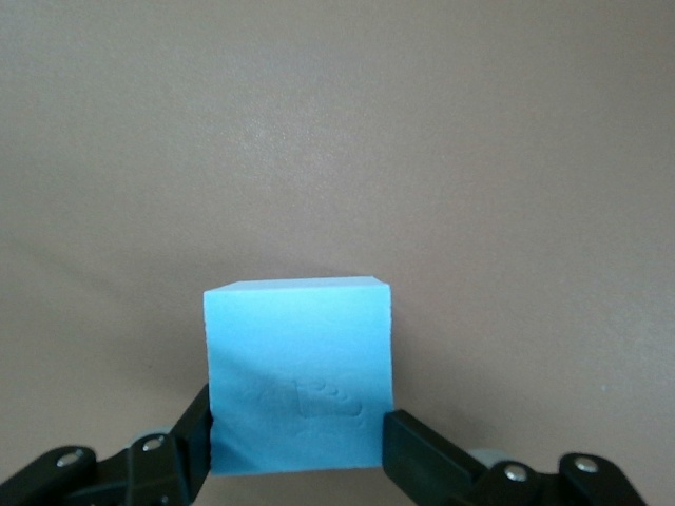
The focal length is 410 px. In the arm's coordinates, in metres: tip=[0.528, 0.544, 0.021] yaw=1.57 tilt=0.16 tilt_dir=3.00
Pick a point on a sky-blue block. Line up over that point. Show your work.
Sky-blue block: pixel (299, 348)
Spot straight below the gripper: (313, 403)
Error right in the image ~ -0.004 m
Error up in the image ~ 0.028 m
Image right, in the arm's axes = (cos(yaw), sin(yaw)) = (cos(1.57), sin(1.57)) = (0.001, 1.000)
Image up, in the arm's axes = (-sin(yaw), cos(yaw)) = (-1.000, 0.001)
Move = error right * image right + error up * image up = -0.004 * (0.001, 1.000) + 0.028 * (-1.000, 0.001) = (-0.028, -0.004) m
Target = tip + move = (0.528, 0.544) + (-0.028, -0.004) = (0.500, 0.540) m
Distance to move = sqrt((-0.028)**2 + (-0.004)**2) = 0.028 m
Lined up before moving (within 0.02 m)? 0.028 >= 0.02, so no
